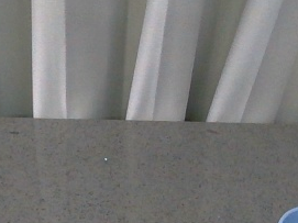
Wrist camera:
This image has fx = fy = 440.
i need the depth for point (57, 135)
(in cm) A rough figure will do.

Roughly 59 centimeters.

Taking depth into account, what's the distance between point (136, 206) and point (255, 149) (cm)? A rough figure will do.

Roughly 21 centimeters.

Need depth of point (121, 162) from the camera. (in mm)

Roughly 553 millimeters.

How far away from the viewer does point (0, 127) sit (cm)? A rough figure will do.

Roughly 59 centimeters.

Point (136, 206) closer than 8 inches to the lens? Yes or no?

No.

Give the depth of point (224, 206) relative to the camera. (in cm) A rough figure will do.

Roughly 50 centimeters.

